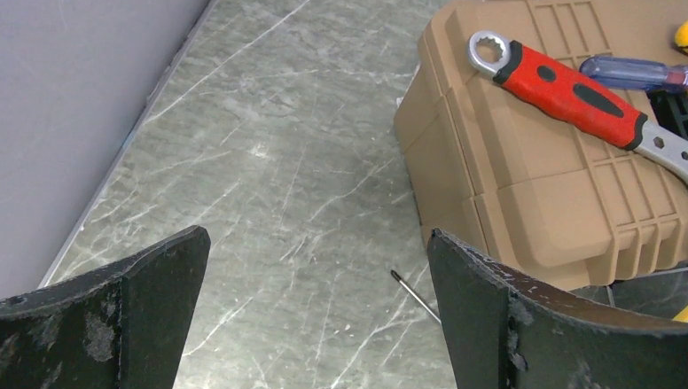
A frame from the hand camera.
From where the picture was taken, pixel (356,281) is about 44.1 centimeters away.
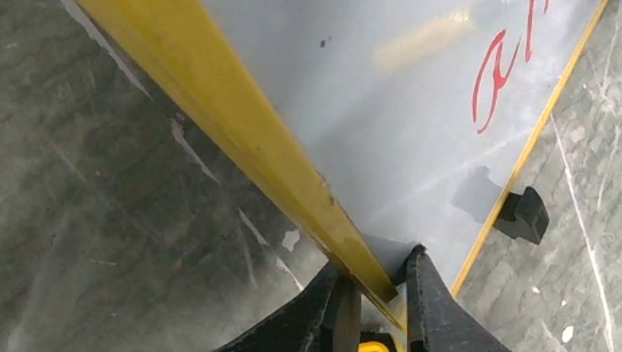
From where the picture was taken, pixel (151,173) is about 22.6 centimeters away.
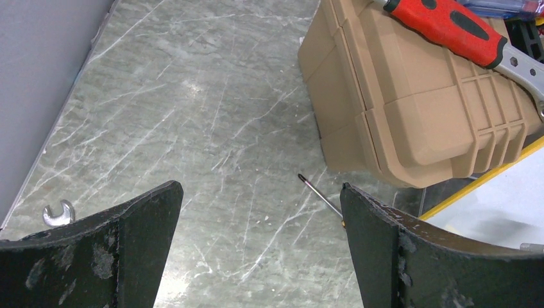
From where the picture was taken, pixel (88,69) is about 38.3 centimeters away.
